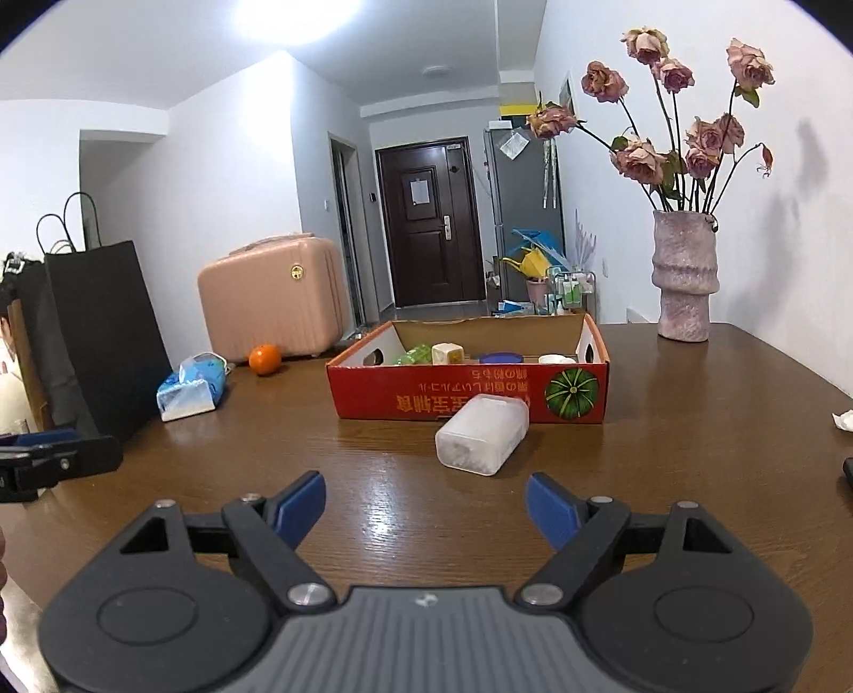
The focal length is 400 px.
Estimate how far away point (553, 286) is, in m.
2.14
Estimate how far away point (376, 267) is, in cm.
456.5
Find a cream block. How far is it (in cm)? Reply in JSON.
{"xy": [447, 352], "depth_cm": 56.8}
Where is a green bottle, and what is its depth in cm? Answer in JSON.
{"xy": [416, 353], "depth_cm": 60.9}
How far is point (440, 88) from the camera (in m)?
3.59
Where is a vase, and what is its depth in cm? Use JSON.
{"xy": [684, 283], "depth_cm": 56.8}
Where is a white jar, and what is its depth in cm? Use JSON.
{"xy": [483, 435], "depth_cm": 34.7}
